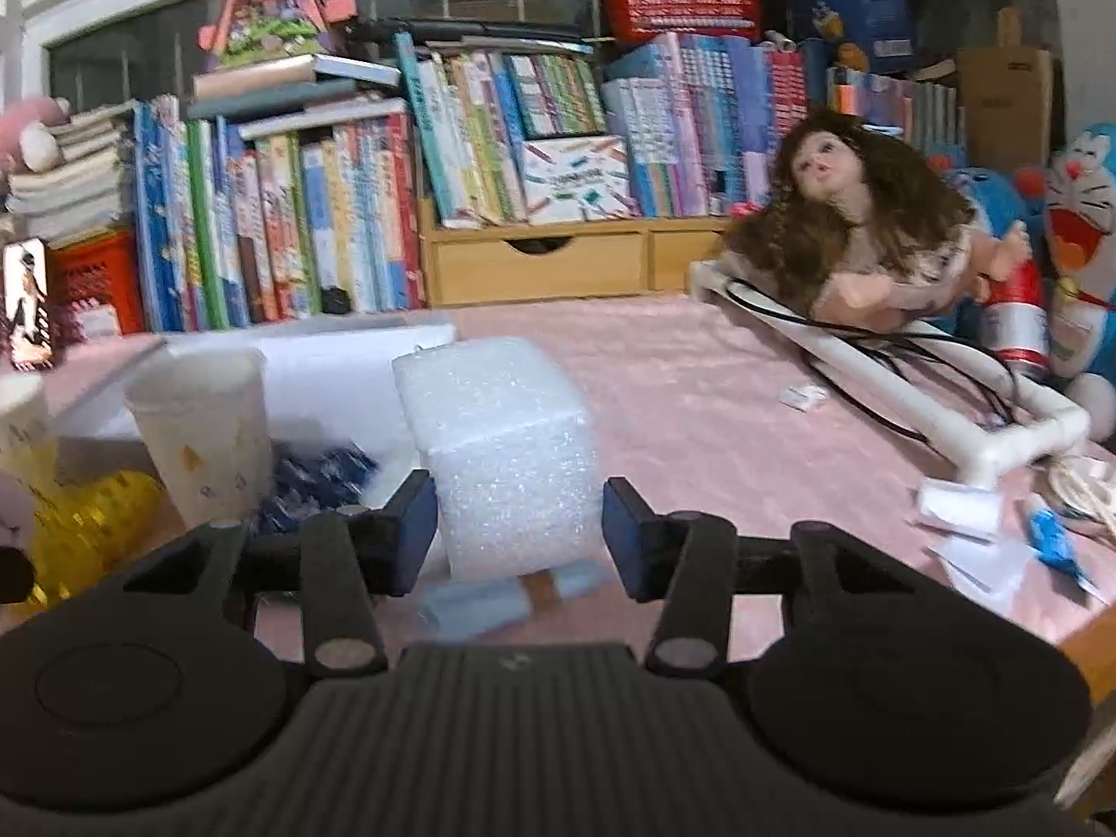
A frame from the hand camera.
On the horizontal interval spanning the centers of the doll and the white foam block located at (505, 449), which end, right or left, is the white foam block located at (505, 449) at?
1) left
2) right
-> 1
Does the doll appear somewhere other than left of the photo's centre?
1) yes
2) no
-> 1
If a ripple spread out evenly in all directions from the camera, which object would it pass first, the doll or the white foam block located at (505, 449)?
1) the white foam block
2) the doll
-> 1
